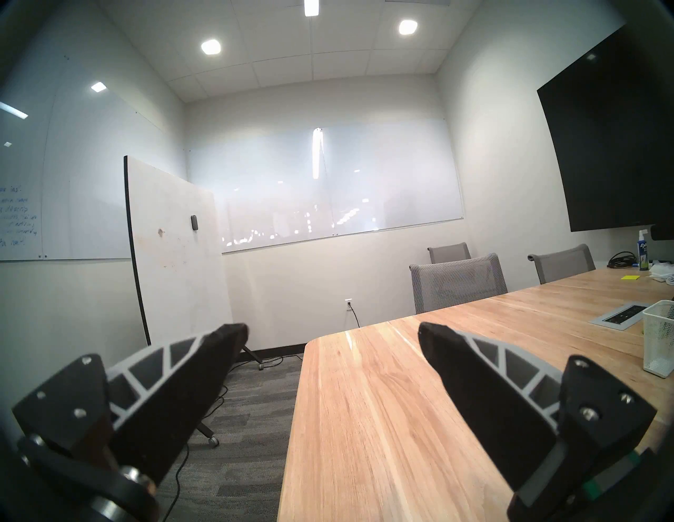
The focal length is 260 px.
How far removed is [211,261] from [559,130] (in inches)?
110.61

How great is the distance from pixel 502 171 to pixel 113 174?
3040mm

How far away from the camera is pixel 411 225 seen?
277.9cm

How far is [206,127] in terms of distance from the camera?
2680mm

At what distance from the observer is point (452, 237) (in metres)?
2.799

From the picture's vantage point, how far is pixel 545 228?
68.23 inches

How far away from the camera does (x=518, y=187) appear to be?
6.358ft

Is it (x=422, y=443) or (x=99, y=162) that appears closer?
(x=422, y=443)

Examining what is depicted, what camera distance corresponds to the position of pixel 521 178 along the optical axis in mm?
1887

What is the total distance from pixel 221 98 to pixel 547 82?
10.231 feet

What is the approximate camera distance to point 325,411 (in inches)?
18.03

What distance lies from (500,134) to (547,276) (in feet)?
4.874

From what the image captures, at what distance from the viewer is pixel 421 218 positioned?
278.4cm

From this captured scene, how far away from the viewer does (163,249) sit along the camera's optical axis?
1608 millimetres

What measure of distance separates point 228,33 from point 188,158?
4.491 ft

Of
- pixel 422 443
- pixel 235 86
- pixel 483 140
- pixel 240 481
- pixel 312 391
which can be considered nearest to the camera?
pixel 422 443

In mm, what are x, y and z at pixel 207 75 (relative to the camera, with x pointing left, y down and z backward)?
(1310, -1881, -2309)

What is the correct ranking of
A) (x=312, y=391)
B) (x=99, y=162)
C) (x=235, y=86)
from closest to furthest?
(x=312, y=391), (x=99, y=162), (x=235, y=86)

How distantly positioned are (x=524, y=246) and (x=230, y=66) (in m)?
3.207

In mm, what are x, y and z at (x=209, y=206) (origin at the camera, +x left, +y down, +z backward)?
(1199, -506, -2364)

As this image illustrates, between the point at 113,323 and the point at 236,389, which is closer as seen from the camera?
the point at 113,323

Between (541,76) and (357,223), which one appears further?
(357,223)

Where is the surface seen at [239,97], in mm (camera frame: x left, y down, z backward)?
(1096, -1847, -2703)
